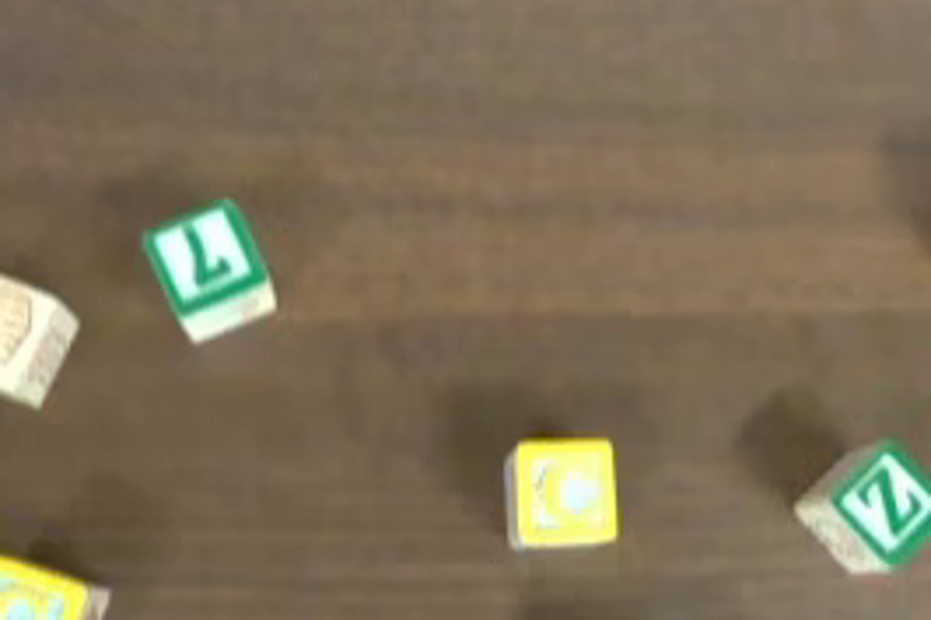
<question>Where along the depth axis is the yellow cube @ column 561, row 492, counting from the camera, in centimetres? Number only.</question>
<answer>34.8</answer>
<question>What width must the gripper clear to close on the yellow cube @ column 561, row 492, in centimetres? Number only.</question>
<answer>3.2</answer>
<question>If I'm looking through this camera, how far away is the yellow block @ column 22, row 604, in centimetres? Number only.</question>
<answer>32.5</answer>
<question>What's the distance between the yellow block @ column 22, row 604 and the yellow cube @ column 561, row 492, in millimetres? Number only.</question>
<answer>160</answer>
